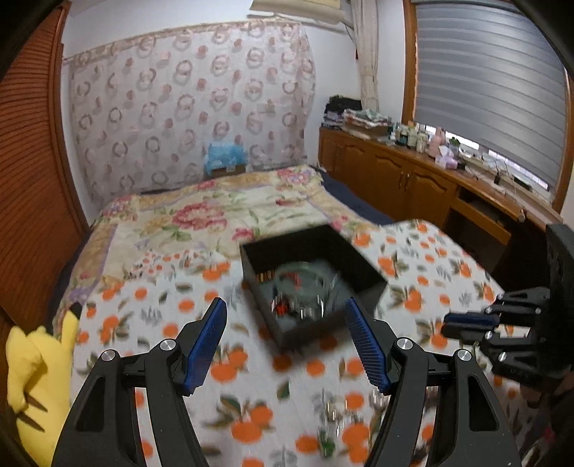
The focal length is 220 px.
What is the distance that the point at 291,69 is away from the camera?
1573 mm

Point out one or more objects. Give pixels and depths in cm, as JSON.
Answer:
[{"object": "black box", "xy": [312, 284], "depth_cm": 27.9}, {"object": "orange-print cloth", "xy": [251, 363], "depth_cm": 20.0}]

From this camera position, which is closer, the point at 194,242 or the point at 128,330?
the point at 128,330

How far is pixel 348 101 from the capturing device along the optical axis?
68.61 inches

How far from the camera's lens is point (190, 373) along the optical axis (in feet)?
0.208

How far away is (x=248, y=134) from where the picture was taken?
183.4 cm

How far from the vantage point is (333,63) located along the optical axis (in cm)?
164.2

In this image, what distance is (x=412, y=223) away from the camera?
422mm

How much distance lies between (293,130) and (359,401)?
2.159m

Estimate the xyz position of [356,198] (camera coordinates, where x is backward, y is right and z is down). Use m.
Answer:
(-1.176, 0.391, -0.260)

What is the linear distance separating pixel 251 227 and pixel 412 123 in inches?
68.14

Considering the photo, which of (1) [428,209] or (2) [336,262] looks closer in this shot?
(2) [336,262]

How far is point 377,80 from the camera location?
1562 mm

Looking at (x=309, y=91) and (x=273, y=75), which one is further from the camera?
(x=309, y=91)

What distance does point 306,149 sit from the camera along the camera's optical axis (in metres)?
2.156

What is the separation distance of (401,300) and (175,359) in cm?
28.2

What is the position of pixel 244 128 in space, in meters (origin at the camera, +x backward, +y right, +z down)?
(-1.796, -0.387, -1.056)

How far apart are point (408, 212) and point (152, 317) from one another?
1.553 meters
